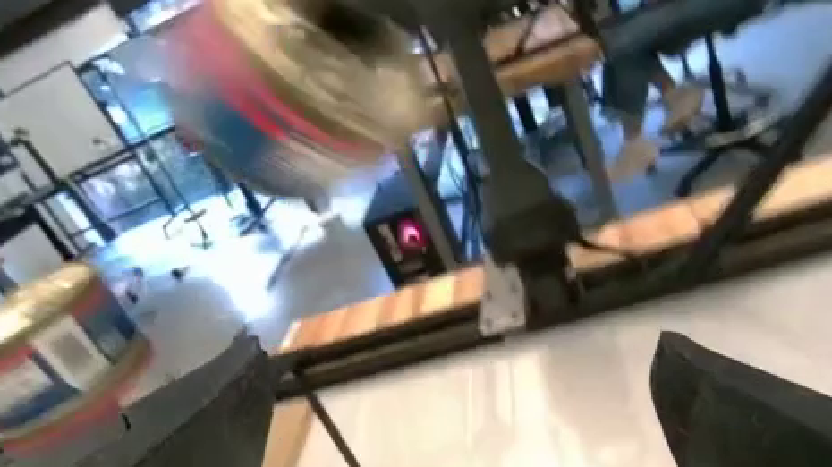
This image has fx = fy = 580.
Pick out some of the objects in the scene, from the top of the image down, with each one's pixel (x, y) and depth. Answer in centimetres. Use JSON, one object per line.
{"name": "wooden desk", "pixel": [559, 52], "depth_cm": 169.2}
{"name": "black computer tower", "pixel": [394, 222], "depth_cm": 218.6}

